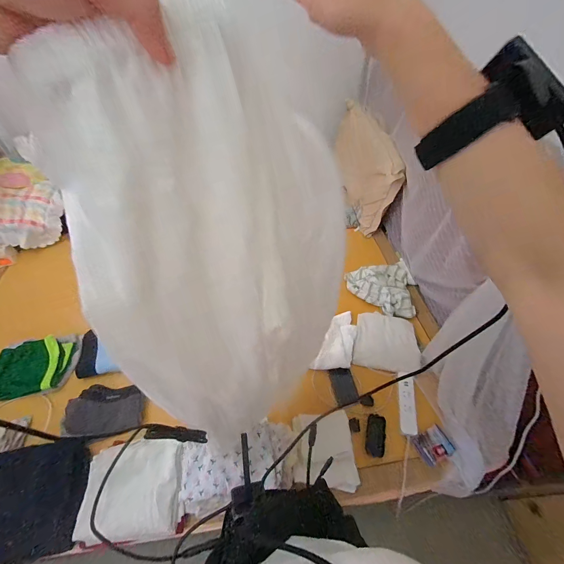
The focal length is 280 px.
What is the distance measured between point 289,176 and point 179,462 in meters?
0.82

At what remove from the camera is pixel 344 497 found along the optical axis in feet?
2.37

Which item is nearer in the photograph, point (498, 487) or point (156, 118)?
point (156, 118)

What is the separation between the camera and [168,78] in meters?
0.17

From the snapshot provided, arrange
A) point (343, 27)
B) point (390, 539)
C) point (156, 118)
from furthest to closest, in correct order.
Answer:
point (390, 539)
point (343, 27)
point (156, 118)

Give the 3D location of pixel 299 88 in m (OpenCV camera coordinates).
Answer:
(0.076, -0.822, 1.181)

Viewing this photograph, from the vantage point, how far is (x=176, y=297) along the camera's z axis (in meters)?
0.24

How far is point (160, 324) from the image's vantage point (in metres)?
0.24

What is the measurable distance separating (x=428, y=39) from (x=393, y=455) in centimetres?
90.6

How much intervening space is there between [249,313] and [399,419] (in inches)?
28.98

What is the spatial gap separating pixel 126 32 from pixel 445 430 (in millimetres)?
1025

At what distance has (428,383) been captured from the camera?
86.6 cm

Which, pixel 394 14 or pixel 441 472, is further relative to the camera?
pixel 441 472

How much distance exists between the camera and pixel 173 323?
9.74 inches

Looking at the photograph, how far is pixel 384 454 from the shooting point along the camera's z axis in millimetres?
783

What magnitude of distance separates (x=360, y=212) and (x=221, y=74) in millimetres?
1271

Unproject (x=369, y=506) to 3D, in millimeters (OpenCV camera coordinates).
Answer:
(226, 576, 716)

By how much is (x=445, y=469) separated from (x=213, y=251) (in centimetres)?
88.1

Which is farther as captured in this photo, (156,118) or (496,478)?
(496,478)

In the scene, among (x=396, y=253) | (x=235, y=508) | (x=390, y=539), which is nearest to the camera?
(x=235, y=508)

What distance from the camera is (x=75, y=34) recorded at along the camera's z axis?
0.14 metres

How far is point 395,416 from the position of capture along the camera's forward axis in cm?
82.8

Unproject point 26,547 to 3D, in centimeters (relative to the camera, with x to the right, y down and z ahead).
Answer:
(-62.1, 64.5, 67.6)
